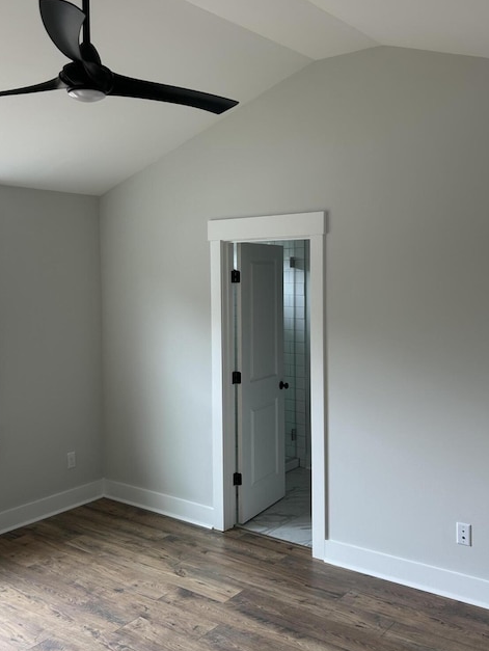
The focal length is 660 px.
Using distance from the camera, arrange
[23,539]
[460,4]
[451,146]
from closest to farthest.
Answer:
1. [460,4]
2. [451,146]
3. [23,539]

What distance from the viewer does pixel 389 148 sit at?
365 cm

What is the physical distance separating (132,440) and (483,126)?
3.27m

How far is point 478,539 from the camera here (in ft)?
11.5

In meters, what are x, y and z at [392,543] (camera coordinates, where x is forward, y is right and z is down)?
(3.81, 0.83, 1.23)

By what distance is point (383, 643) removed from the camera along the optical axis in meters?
3.19

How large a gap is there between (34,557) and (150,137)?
109 inches

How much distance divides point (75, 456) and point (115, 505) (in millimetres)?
482

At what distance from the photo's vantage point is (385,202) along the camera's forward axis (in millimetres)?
3679

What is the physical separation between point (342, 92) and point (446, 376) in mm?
1711

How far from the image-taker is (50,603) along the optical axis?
11.7 ft

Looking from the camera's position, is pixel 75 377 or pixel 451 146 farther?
pixel 75 377

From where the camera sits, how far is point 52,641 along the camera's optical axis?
3214 mm

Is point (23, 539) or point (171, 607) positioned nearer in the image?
point (171, 607)

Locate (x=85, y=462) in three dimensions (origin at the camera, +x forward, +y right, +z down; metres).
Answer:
(5.12, -1.23, 1.05)

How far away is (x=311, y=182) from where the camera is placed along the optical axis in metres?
3.95

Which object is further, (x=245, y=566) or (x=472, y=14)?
(x=245, y=566)

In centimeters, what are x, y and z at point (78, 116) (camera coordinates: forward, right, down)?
(370, -95, -119)

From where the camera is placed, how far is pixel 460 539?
356 cm

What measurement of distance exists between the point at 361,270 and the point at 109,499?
9.08 feet

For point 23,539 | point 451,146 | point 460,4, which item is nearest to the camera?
point 460,4

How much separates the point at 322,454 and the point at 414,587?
2.83ft

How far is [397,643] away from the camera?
126 inches
